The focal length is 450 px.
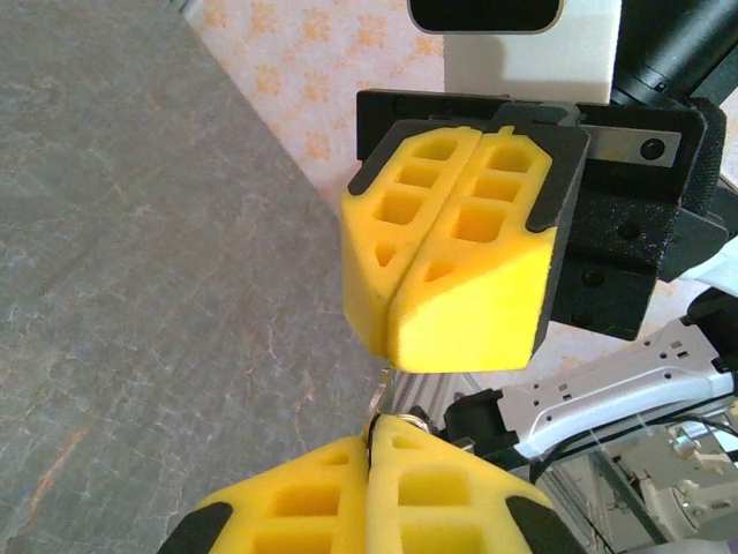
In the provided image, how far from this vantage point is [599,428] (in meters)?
0.429

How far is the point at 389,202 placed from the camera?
0.353 feet

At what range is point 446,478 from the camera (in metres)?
0.071

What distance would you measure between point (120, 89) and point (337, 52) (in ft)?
1.134

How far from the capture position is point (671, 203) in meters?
0.126

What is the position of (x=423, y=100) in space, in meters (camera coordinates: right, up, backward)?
(0.019, 0.056, -0.143)

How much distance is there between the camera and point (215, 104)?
66.6 centimetres

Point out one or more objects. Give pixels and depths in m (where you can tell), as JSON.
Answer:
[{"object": "patterned wall", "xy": [313, 69], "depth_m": 0.747}, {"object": "table", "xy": [140, 290], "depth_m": 0.396}, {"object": "key", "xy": [381, 402]}]

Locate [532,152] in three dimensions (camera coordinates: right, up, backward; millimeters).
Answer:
(41, 30, -109)

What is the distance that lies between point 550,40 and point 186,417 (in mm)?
356

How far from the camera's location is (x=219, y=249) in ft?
1.648

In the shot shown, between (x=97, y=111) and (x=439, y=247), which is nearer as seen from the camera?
(x=439, y=247)

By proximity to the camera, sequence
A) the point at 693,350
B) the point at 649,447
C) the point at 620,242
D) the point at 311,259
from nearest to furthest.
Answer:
1. the point at 620,242
2. the point at 693,350
3. the point at 311,259
4. the point at 649,447

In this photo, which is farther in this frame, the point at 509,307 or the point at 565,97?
the point at 565,97

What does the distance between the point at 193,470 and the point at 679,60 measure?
38.1cm

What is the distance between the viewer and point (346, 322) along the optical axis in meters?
0.618

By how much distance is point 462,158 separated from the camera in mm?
111

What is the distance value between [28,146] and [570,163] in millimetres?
450
